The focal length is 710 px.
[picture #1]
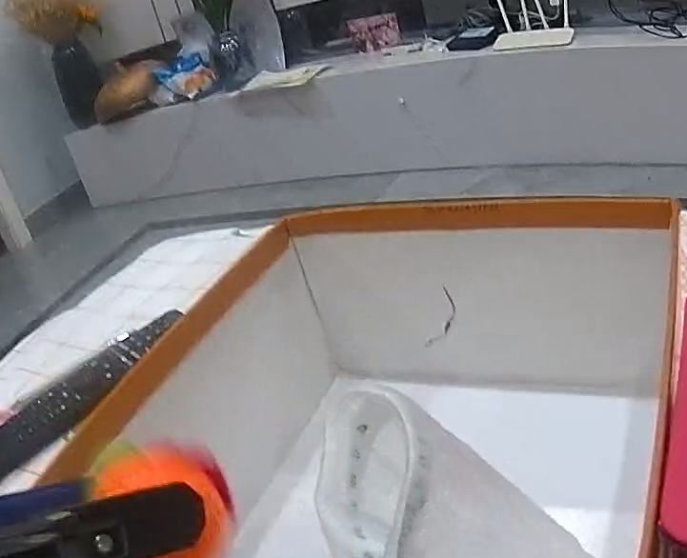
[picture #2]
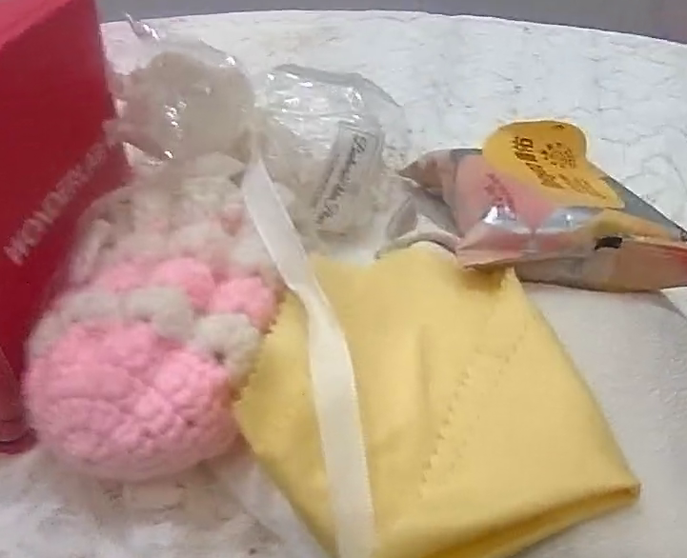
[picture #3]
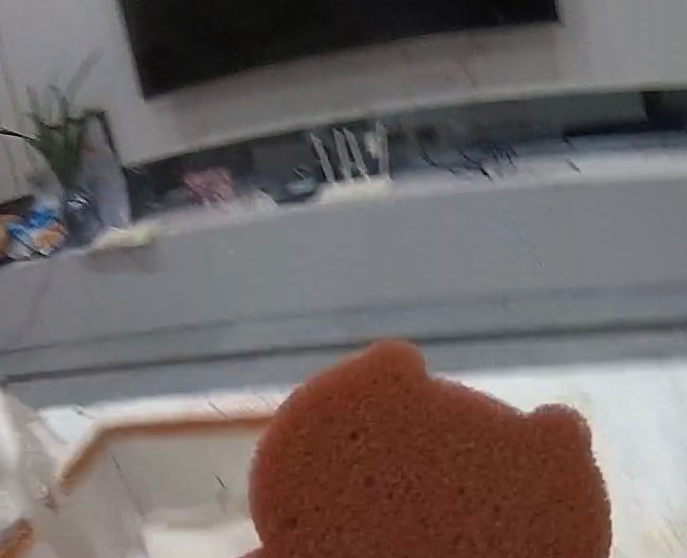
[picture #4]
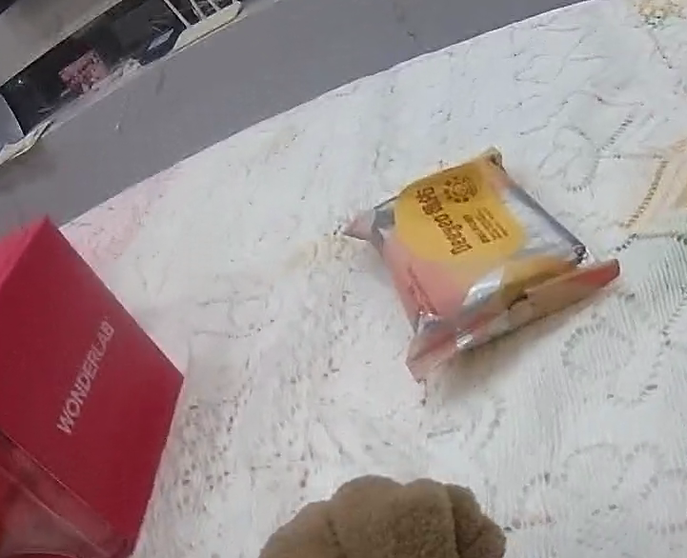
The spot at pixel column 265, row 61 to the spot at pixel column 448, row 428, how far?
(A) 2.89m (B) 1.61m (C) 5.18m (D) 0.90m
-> (B)
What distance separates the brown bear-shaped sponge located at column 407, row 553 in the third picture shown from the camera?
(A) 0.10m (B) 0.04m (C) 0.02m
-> (A)
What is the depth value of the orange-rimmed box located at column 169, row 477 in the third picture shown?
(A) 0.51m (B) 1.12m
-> (A)
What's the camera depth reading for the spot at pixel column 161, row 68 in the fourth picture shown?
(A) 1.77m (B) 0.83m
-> (A)
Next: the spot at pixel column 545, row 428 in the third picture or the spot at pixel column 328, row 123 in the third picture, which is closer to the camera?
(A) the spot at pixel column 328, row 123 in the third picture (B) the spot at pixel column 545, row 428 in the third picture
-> (B)
